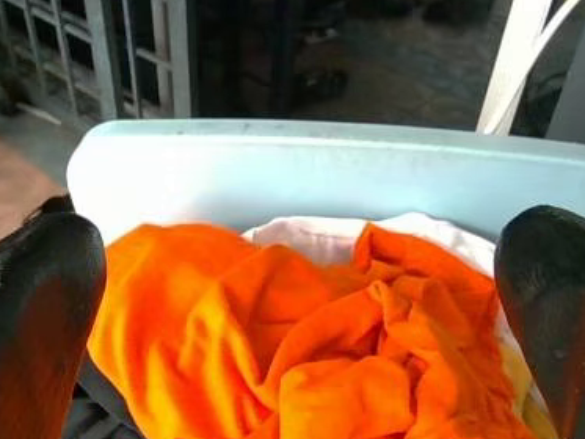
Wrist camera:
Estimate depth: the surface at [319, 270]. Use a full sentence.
The surface at [319, 270] sits 13.1 inches from the camera.

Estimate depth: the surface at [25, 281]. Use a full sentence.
The surface at [25, 281] sits 2.9 inches from the camera.

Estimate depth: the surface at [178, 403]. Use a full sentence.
The surface at [178, 403] sits 10.0 inches from the camera.

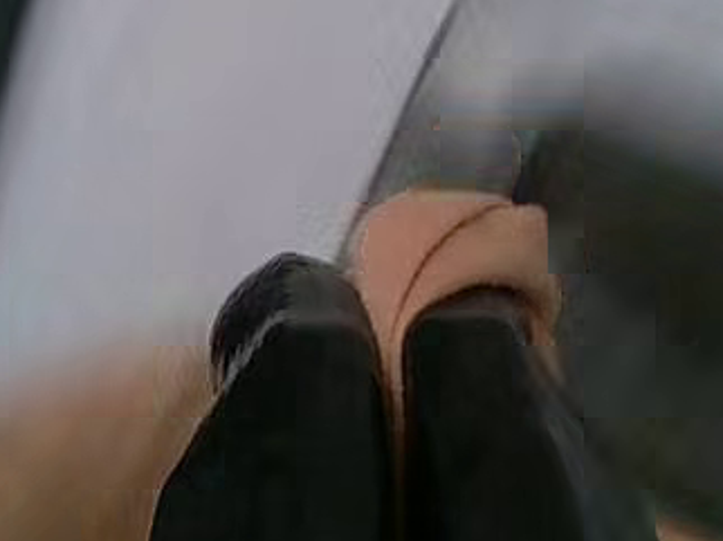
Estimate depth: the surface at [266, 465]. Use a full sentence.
The surface at [266, 465] sits 2.5 inches from the camera.

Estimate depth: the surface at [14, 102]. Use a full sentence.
The surface at [14, 102] sits 26.5 inches from the camera.

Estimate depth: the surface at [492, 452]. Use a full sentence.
The surface at [492, 452] sits 2.5 inches from the camera.

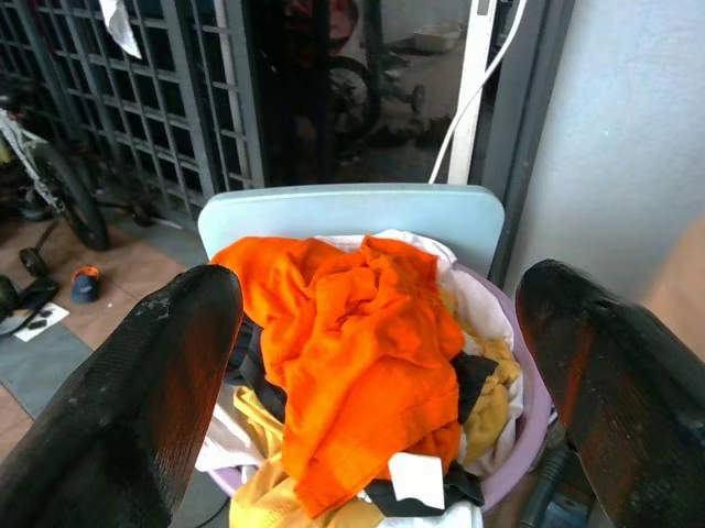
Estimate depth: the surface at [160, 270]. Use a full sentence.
The surface at [160, 270] sits 58.6 inches from the camera.

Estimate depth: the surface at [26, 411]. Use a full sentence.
The surface at [26, 411] sits 42.2 inches from the camera.

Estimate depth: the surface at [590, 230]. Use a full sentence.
The surface at [590, 230] sits 34.0 inches from the camera.

